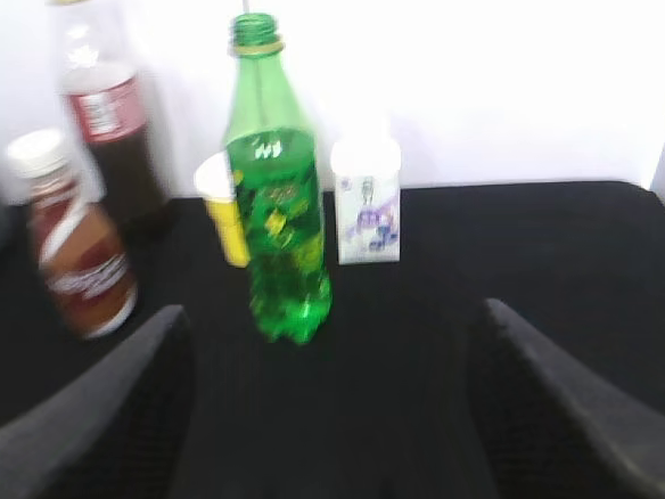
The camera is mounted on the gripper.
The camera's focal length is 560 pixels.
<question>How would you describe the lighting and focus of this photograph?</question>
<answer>The background is brightly overexposed, and the image is somewhat blurry, particularly towards the left side.</answer>
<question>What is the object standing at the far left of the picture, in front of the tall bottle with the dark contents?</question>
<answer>A brown bottle with a white cap</answer>
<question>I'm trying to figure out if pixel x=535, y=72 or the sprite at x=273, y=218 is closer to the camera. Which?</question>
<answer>the sprite at x=273, y=218</answer>
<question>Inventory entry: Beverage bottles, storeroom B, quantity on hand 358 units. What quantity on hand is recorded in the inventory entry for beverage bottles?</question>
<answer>358 units</answer>
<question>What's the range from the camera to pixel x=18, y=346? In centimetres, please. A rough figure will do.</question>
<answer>44 cm</answer>
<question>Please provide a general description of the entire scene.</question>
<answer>Several bottles and containers stand on a black surface in front of a bright white background. They are gathered on the left and in the centre, while the right side of the surface is empty. Dark, blurred gripper fingers extend into view from the lower left and lower right.</answer>
